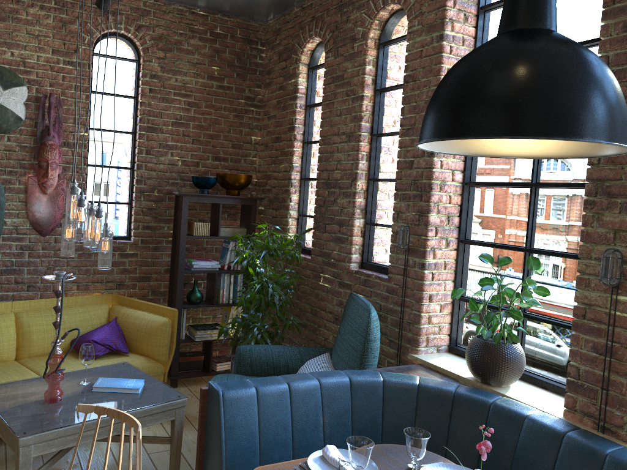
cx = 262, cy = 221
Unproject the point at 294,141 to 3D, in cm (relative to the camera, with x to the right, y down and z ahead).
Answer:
(27, -67, 457)

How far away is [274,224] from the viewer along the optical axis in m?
4.81

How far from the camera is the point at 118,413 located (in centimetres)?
168

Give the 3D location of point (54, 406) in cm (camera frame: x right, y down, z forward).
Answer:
(-110, 98, 286)

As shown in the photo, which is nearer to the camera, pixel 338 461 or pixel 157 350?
pixel 338 461

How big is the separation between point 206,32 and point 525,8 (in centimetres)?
384

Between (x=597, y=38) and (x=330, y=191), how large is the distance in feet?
6.34

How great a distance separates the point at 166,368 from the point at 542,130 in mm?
3537

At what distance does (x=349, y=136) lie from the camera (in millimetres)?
3835

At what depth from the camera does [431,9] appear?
3.15 meters

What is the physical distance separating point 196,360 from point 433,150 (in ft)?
11.7

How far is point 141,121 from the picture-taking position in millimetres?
4656

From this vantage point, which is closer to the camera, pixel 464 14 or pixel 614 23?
pixel 614 23

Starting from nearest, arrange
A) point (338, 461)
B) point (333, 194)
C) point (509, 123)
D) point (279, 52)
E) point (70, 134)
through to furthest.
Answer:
1. point (509, 123)
2. point (338, 461)
3. point (333, 194)
4. point (70, 134)
5. point (279, 52)

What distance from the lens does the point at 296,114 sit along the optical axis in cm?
456

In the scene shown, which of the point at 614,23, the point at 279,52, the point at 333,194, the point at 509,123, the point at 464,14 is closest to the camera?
the point at 509,123

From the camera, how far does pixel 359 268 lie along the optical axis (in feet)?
12.5

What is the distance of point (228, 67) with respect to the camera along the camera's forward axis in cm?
497

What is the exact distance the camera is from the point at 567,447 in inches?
84.2

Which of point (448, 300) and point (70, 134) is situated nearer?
point (448, 300)

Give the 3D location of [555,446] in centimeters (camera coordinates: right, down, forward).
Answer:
(119, 91, 218)

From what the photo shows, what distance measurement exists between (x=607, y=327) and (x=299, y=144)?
112 inches

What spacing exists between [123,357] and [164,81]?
236 centimetres
